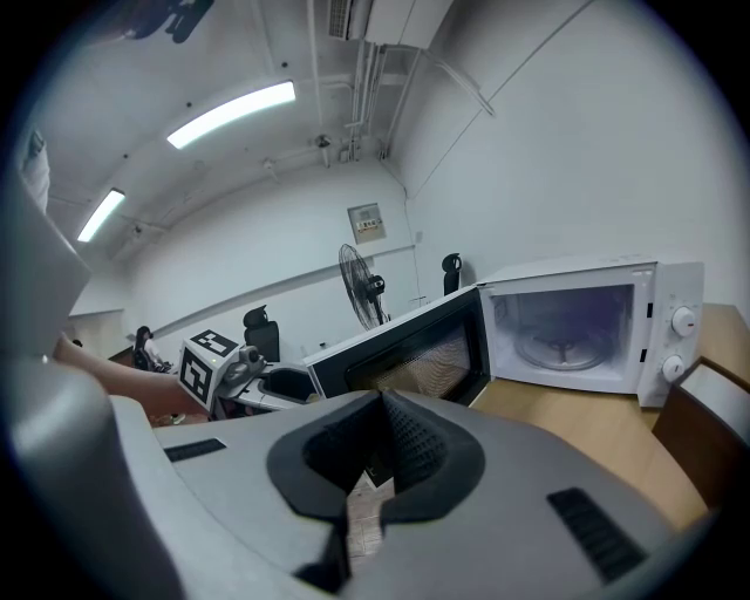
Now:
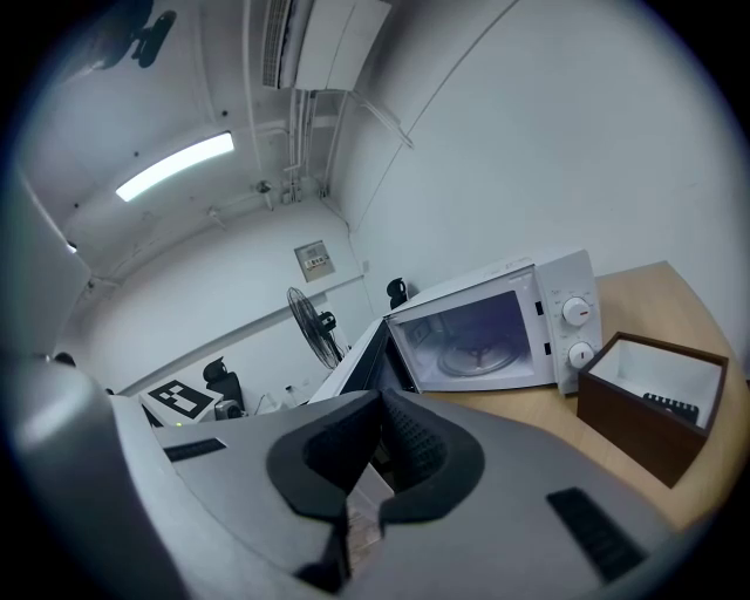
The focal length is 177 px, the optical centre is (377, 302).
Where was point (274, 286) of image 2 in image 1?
[323, 244]
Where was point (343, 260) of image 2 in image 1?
[396, 227]
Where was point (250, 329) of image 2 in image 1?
[294, 283]
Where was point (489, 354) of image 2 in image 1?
[572, 350]
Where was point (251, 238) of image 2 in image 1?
[304, 193]
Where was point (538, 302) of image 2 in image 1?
[650, 304]
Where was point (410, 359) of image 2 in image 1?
[492, 337]
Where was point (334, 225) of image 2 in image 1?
[391, 189]
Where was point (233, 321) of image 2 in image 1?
[279, 273]
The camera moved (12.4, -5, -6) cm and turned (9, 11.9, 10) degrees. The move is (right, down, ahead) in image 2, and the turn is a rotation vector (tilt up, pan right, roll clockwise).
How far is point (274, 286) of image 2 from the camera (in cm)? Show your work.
Match in image 1: (323, 244)
Lens distortion: too large to triangulate
Depth: about 250.7 cm
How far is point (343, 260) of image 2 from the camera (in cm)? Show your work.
Match in image 1: (396, 227)
Lens distortion: small
Without the rotation = (396, 227) rotated by (-9, -11.9, -10) degrees = (349, 259)
Shift in x = 349 - 343 = 6 px, too small to triangulate
Depth: about 295.3 cm
